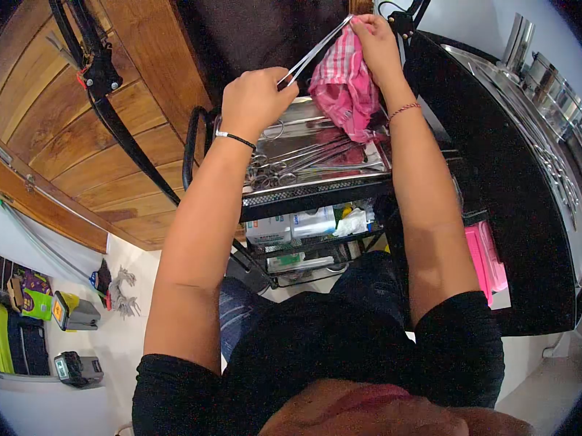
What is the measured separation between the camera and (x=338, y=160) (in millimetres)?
416

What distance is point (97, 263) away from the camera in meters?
1.130

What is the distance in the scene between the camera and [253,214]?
0.320 metres

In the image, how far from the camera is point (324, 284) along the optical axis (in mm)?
1028

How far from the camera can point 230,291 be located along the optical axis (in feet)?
1.935

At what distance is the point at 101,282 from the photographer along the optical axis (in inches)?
41.02

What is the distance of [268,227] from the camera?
50.7 centimetres
